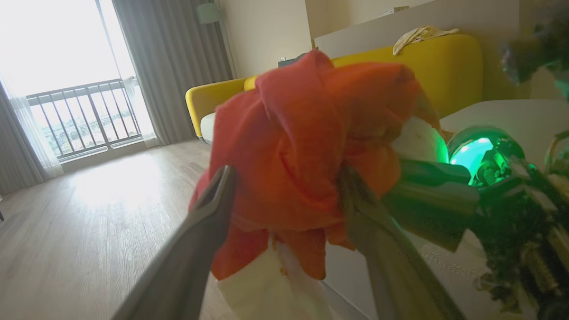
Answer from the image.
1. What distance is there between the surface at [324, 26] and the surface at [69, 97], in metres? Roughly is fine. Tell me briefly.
roughly 2.9 m
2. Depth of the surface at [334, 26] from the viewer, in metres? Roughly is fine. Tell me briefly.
Estimated at 2.4 m.
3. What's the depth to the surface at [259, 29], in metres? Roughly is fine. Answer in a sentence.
I'd estimate 2.9 m.
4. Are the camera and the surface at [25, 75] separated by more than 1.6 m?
yep
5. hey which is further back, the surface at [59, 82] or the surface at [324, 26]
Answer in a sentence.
The more distant is the surface at [59, 82].
